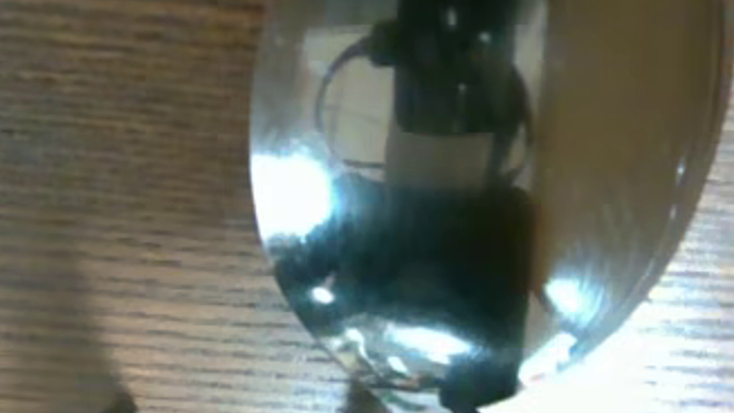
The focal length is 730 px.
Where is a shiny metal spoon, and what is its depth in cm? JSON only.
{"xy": [497, 50], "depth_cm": 6.5}
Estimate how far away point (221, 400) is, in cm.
9.3
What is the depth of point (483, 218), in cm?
6.9
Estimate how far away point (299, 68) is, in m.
0.067
